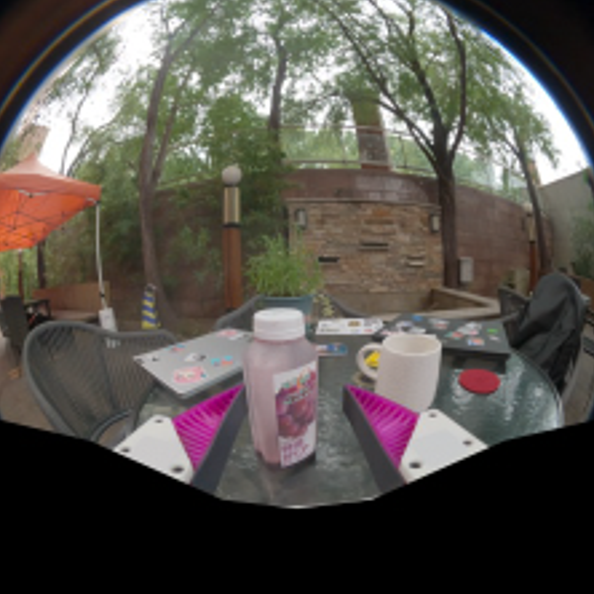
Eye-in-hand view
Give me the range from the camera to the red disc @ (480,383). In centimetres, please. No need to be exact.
about 29 centimetres
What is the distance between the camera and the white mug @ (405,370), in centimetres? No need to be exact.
about 27 centimetres
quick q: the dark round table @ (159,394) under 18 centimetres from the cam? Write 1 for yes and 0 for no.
0
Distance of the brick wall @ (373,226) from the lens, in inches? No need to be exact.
about 131 inches
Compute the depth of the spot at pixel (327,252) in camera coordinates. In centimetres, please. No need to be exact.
about 337 centimetres
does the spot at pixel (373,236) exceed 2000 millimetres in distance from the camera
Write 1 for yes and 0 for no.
1
